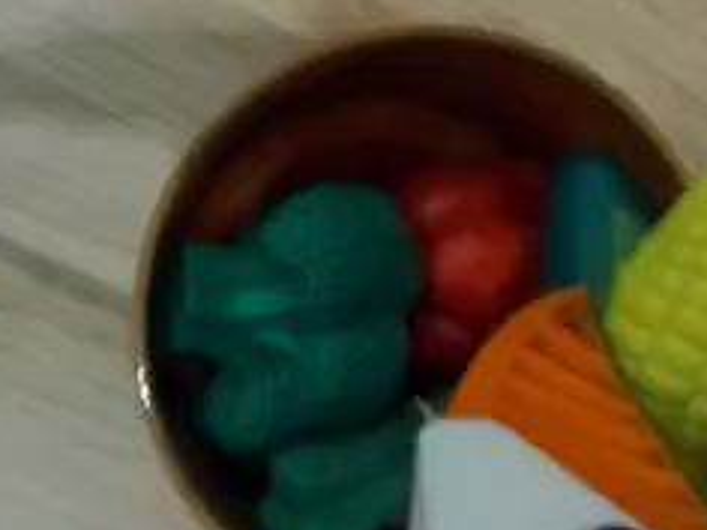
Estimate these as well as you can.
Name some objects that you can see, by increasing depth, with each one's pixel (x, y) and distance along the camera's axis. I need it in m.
- teal toy vegetable: [301, 321]; 0.245 m
- teal toy vegetable: [597, 217]; 0.264 m

